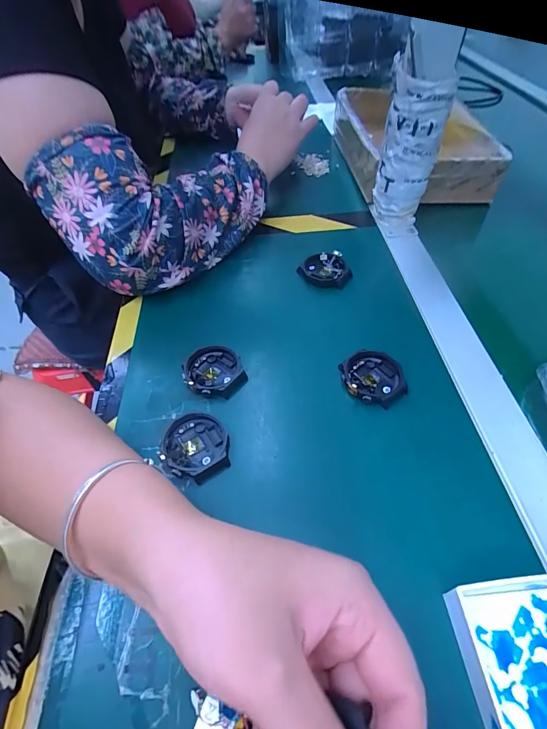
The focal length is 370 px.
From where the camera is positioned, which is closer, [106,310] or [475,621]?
[475,621]

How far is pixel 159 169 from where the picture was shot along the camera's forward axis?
622mm

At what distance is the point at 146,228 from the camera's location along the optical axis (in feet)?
1.144

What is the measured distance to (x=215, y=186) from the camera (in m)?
0.412

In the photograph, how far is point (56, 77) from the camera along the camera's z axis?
299 millimetres

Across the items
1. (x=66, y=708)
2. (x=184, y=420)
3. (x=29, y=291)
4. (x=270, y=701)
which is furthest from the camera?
(x=29, y=291)

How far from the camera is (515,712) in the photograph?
0.604ft

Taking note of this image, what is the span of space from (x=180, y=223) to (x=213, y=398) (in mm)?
187

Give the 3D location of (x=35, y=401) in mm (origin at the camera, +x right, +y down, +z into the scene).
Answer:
(-158, 24, 247)

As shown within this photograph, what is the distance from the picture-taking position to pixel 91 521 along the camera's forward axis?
0.175 m

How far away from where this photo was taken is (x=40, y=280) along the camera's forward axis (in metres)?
0.551

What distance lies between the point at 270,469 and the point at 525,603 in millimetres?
168

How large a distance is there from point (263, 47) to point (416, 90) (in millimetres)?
1124

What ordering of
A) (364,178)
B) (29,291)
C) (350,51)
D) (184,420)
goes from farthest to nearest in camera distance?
1. (350,51)
2. (29,291)
3. (364,178)
4. (184,420)

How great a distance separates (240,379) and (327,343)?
0.363ft

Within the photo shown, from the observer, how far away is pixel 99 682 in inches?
7.81

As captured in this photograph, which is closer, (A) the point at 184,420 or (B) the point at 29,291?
(A) the point at 184,420

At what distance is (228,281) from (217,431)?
19.6 centimetres

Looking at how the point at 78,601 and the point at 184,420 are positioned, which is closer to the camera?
the point at 78,601

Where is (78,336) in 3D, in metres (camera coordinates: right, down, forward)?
(-0.336, -0.048, 0.640)

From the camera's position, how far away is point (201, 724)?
0.601 feet

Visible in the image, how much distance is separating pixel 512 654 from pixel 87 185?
0.446 metres

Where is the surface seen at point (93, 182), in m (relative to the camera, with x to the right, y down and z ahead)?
(-0.159, -0.160, 0.326)
